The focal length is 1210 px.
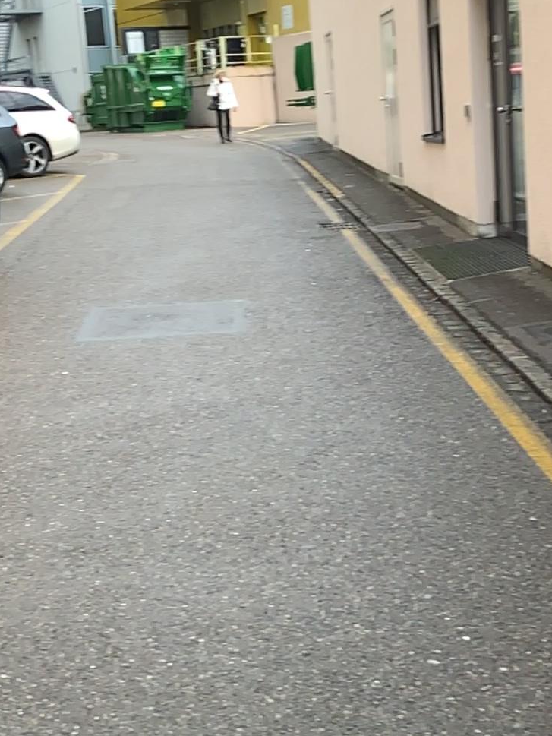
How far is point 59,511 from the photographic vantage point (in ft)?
14.5

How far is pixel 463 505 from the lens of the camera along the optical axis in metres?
4.28

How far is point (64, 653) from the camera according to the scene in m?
3.39

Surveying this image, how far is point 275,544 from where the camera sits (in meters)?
4.04

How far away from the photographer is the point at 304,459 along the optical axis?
15.8ft

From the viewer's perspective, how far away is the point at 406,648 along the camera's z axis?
3.30 m

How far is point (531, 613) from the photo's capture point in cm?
347
